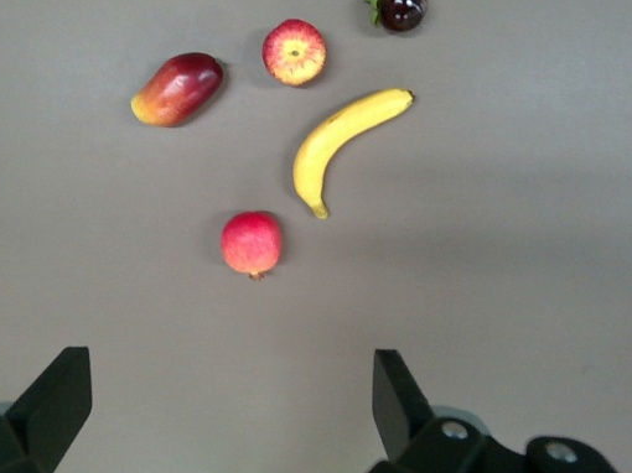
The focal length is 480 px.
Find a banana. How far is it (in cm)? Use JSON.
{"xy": [369, 112], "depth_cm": 57.4}
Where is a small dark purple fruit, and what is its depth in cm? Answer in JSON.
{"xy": [399, 1], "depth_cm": 53.8}
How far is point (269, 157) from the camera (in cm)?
63.1
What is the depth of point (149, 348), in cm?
68.8
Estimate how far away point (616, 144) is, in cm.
59.2
